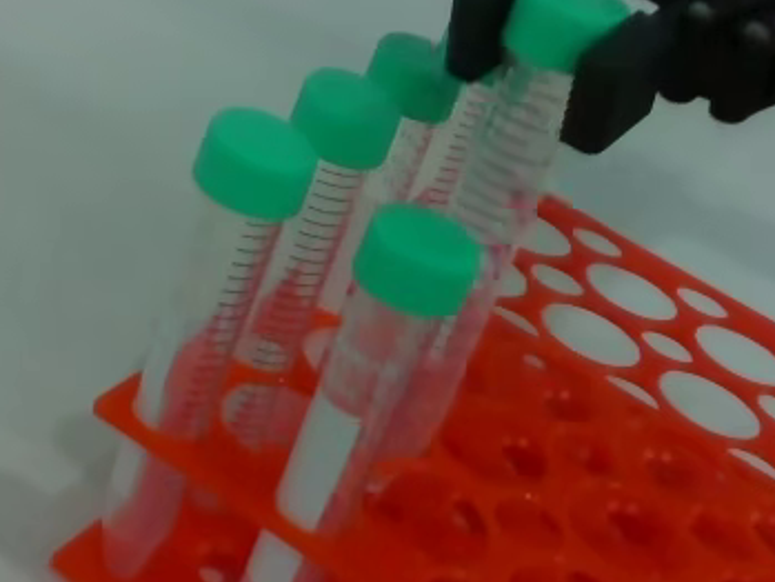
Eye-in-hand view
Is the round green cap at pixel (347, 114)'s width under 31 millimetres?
Yep.
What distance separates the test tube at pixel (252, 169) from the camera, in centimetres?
22.9
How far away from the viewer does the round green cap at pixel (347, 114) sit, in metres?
0.257
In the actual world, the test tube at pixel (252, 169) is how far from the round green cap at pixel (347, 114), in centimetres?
3.7
